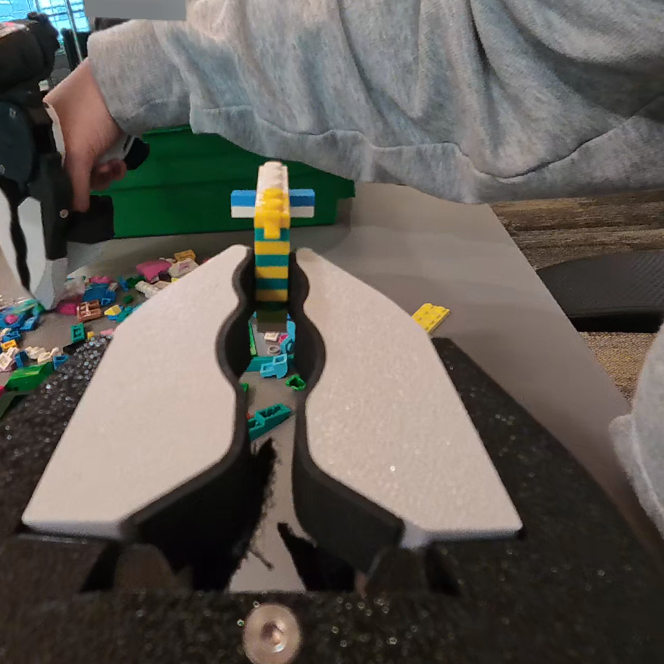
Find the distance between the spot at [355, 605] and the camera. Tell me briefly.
Relative to the camera, the spot at [355, 605] sits at a depth of 0.055m.
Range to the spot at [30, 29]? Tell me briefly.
The distance from the camera to the spot at [30, 29] is 0.247m.
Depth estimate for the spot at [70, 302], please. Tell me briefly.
The spot at [70, 302] is at a depth of 0.354m.
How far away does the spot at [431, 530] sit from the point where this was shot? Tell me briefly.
The distance from the camera to the spot at [431, 530] is 0.068m.
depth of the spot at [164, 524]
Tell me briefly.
The spot at [164, 524] sits 0.065m from the camera.
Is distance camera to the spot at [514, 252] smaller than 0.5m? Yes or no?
yes
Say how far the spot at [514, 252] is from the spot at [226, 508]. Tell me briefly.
Measured point to point, the spot at [514, 252] and the spot at [226, 508] are 0.358m apart.
